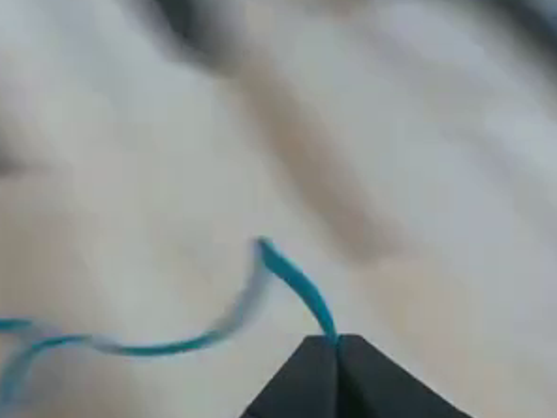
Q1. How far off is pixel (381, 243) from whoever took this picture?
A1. 10.2in

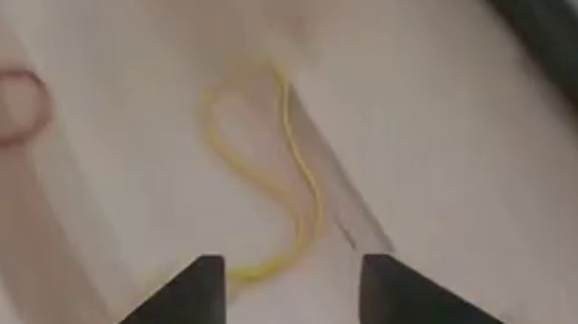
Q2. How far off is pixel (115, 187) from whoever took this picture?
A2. 9.8in

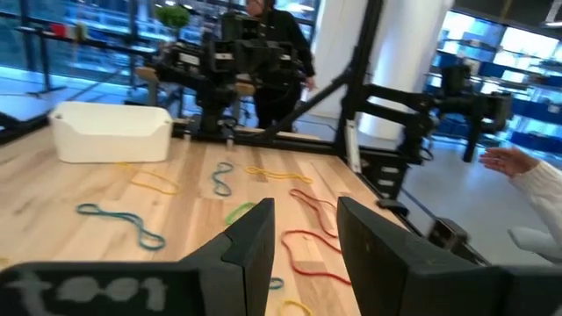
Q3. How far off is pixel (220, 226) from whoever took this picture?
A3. 16.1in

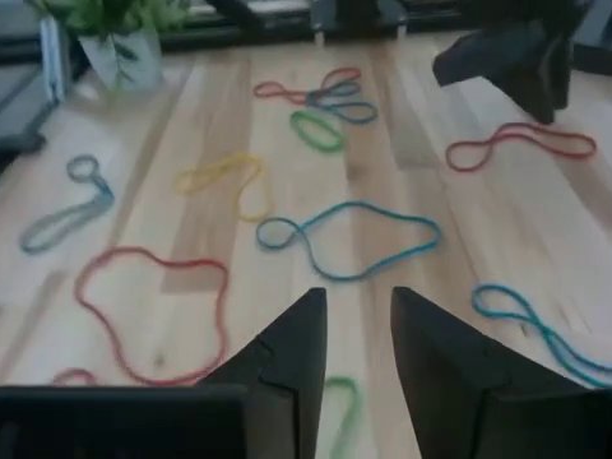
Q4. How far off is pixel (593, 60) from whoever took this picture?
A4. 17.0in

